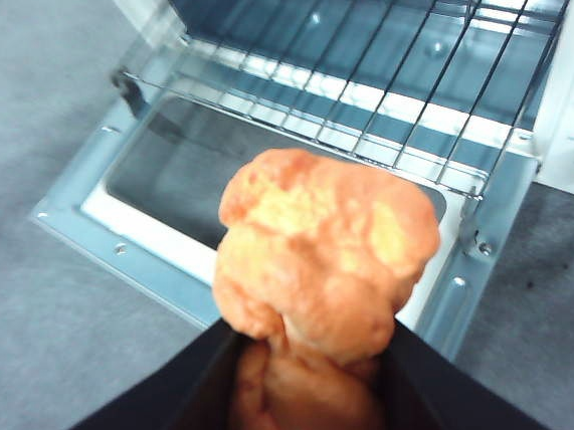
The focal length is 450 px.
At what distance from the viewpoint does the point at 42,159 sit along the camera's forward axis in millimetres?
413

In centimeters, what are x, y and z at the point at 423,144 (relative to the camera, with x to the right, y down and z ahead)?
(8.4, -4.3, 27.4)

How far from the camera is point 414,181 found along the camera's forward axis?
0.850 feet

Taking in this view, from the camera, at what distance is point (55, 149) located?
0.41 m

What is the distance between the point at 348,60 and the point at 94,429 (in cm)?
31.1

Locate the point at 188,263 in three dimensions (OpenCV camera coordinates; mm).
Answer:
(-61, 30, 283)

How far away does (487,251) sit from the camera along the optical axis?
259 millimetres

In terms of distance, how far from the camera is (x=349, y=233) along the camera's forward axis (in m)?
0.10

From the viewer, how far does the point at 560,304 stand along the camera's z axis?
0.24 metres

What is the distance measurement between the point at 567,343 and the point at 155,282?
0.784 ft

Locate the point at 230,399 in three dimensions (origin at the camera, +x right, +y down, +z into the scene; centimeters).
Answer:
(-1.2, 4.0, 10.1)

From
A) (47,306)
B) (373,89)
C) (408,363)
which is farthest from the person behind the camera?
(47,306)

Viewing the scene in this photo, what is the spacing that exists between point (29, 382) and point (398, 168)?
292 millimetres

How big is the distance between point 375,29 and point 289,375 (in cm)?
30.7

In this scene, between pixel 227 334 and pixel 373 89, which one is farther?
pixel 373 89

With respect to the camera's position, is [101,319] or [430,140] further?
[101,319]

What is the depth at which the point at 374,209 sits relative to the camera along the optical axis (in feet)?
0.32

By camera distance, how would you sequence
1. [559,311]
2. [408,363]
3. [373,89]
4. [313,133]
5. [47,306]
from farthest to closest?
[47,306] > [313,133] > [373,89] > [559,311] > [408,363]

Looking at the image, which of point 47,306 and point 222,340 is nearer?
point 222,340

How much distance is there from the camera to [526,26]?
0.29m

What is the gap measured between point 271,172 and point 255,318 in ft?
0.11

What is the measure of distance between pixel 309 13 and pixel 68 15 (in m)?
0.29

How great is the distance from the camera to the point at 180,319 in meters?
0.31
